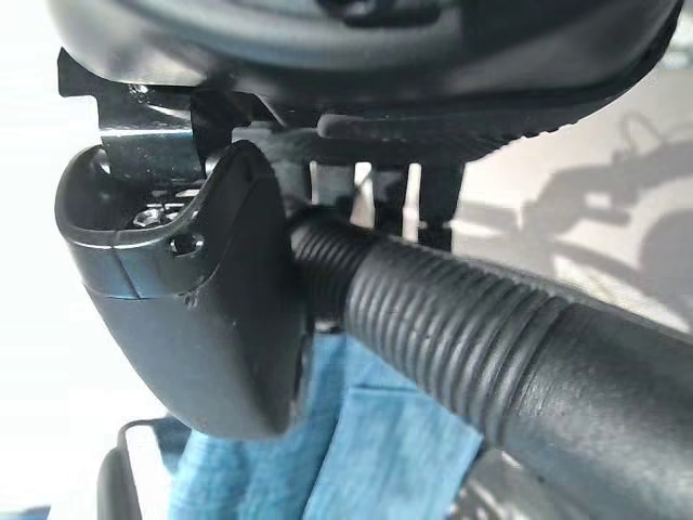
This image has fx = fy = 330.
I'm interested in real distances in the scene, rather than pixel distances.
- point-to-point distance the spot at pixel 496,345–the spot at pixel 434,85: 0.048 m
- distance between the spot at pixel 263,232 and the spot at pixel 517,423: 0.060 m
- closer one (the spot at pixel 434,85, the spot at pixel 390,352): the spot at pixel 434,85
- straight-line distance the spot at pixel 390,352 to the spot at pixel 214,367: 0.040 m
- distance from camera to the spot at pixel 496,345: 0.064 m
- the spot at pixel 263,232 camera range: 0.062 m
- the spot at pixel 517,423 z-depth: 0.061 m
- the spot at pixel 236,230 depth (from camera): 0.054 m
